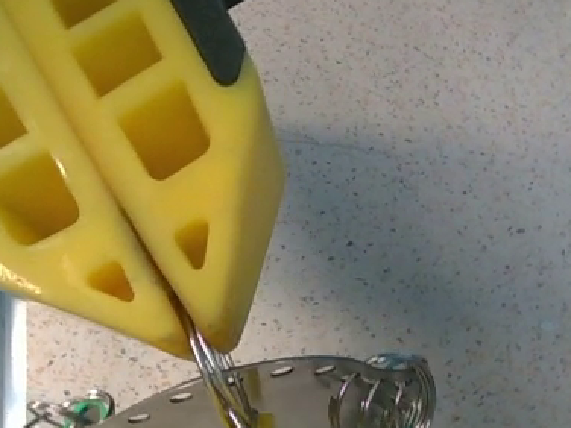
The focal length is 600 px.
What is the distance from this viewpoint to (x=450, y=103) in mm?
437

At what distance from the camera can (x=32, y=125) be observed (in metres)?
0.078

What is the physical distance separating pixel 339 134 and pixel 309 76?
6.3 centimetres

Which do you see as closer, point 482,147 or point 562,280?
point 562,280

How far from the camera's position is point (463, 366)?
0.314 meters

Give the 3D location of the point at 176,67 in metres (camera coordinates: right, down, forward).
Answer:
(-0.015, -0.020, 0.080)

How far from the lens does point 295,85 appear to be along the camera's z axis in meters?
0.444

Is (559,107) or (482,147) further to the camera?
(559,107)

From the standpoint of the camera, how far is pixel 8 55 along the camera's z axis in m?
0.078

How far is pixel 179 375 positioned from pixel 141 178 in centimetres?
24.3

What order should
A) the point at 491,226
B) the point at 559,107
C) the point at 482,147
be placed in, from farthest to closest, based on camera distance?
1. the point at 559,107
2. the point at 482,147
3. the point at 491,226

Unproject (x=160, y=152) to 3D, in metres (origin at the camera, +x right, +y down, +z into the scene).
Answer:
(-0.018, -0.009, 0.085)

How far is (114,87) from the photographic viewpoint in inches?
3.31

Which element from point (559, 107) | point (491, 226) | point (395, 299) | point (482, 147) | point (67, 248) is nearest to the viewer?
point (67, 248)

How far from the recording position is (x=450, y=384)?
307 millimetres

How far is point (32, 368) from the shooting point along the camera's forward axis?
0.991 ft

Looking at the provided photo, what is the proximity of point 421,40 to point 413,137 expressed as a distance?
0.108m

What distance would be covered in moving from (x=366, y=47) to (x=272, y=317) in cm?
24.6

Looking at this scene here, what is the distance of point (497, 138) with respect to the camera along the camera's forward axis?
1.367 ft

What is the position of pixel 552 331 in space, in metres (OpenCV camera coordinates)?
(0.145, 0.064, 0.329)

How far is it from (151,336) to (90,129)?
0.095ft

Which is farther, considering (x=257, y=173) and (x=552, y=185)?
(x=552, y=185)

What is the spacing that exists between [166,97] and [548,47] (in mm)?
469
